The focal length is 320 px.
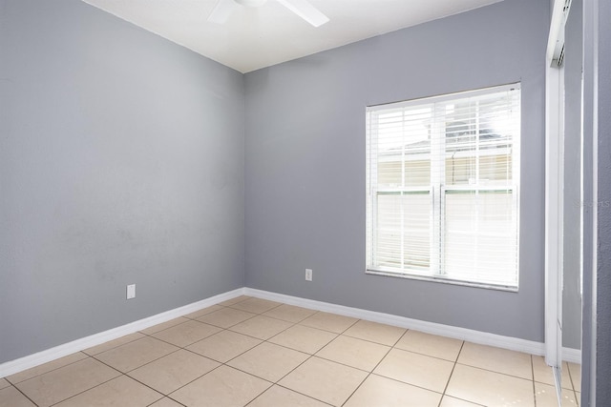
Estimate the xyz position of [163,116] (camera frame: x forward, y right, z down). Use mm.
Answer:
(3082, -1348, -826)

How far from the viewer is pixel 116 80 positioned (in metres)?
2.71

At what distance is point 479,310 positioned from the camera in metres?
2.57

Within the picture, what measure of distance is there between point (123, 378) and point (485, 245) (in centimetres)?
277

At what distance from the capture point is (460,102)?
269cm

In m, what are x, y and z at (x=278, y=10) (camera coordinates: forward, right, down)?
(2.64, -0.22, -1.57)

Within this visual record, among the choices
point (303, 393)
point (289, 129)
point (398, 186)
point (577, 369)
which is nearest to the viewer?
point (577, 369)

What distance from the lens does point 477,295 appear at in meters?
2.58

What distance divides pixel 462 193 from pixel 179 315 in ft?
9.40

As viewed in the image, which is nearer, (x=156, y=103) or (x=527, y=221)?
(x=527, y=221)

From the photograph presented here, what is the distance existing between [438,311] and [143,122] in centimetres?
306

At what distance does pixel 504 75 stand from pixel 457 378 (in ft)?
7.25

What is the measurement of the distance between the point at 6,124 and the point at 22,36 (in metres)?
0.61

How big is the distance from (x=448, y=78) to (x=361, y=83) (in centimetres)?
78

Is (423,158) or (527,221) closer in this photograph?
(527,221)

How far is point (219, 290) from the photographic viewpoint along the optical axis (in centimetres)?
365

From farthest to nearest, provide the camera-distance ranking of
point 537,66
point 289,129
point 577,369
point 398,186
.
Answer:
point 289,129 → point 398,186 → point 537,66 → point 577,369

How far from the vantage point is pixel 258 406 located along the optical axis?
70.5 inches

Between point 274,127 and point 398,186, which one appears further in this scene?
point 274,127

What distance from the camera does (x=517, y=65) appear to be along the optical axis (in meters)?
2.44

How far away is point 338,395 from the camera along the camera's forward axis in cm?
190

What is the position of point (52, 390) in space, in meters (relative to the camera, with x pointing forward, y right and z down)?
(1.95, -1.53, 1.13)

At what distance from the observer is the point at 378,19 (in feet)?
9.08
